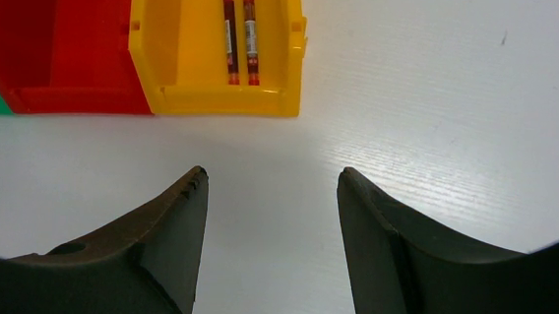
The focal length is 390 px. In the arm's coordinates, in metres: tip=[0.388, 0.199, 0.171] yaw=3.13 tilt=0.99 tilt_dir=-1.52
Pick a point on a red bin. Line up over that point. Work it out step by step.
Red bin: at (17, 6)
Spot straight below the gripper: (293, 175)
Offset right in the image ≈ -0.217 m
Offset up in the image ≈ 0.134 m
Image right, in the arm's axes = (cos(yaw), sin(yaw)) = (cos(3.13), sin(3.13)) = (-1.000, 0.012)
Image up, in the arm's axes = (-sin(yaw), cos(yaw)) = (-0.012, -1.000)
Move = offset right × image right + offset up × image up = -0.217 × (-1.000, 0.012) + 0.134 × (-0.012, -1.000) = (0.215, -0.137) m
New position = tip + move = (0.388, 0.199) + (0.215, -0.137) = (0.603, 0.062) m
Length of the move = √(0.215² + (-0.137)²) = 0.255 m
Lined up to begin with (within 0.02 m)? 0.255 ≥ 0.02, so no
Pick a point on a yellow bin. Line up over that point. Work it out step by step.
Yellow bin: at (224, 101)
Spot straight below the gripper: (293, 175)
Offset right in the image ≈ -0.051 m
Offset up in the image ≈ 0.056 m
Image right, in the arm's axes = (cos(yaw), sin(yaw)) = (cos(3.13), sin(3.13)) = (-1.000, 0.012)
Image up, in the arm's axes = (-sin(yaw), cos(yaw)) = (-0.012, -1.000)
Move = offset right × image right + offset up × image up = -0.051 × (-1.000, 0.012) + 0.056 × (-0.012, -1.000) = (0.050, -0.057) m
New position = tip + move = (0.388, 0.199) + (0.050, -0.057) = (0.438, 0.142) m
Length of the move = √(0.050² + (-0.057)²) = 0.076 m
Lined up to begin with (within 0.02 m)? 0.076 ≥ 0.02, so no
